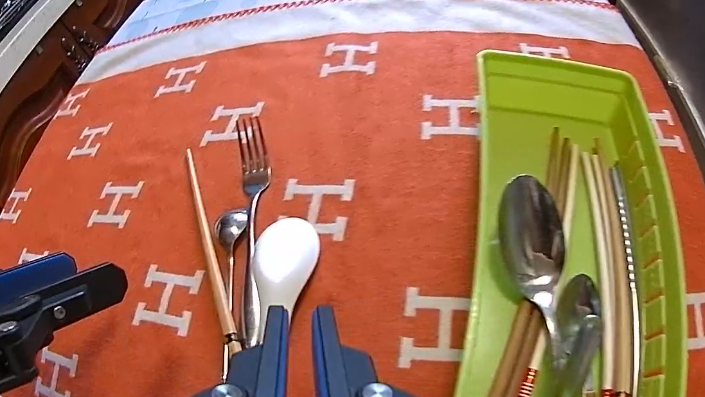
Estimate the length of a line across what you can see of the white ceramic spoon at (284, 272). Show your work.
Real span ≈ 3.3 cm
Endpoints: (252, 270), (311, 274)
Apparent span = √((311 − 252)² + (274 − 270)²) = 59 px
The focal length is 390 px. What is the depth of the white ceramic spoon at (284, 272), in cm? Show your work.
Distance = focal length × real span ÷ apparent span = 390 × 3.3 ÷ 59 = 21.8 cm
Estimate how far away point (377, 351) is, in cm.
19.7
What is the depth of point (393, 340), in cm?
19.7
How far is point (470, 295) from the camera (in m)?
0.197
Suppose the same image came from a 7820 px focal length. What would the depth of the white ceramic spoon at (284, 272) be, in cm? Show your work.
Distance = focal length × real span ÷ apparent span = 7820 × 3.3 ÷ 59 = 437.4 cm
